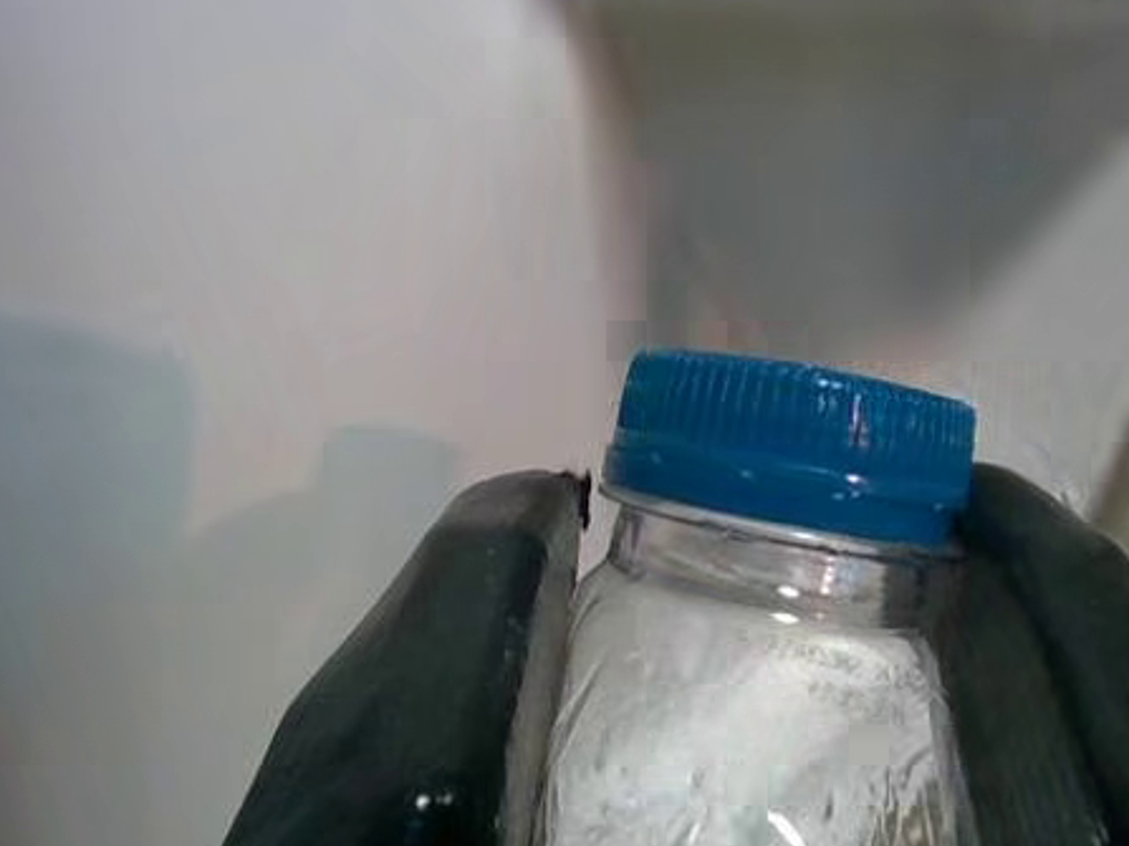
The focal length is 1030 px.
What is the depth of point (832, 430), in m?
0.08
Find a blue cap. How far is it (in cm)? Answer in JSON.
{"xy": [794, 440], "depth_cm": 8.1}
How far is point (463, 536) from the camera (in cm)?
8.1
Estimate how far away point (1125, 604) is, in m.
0.07
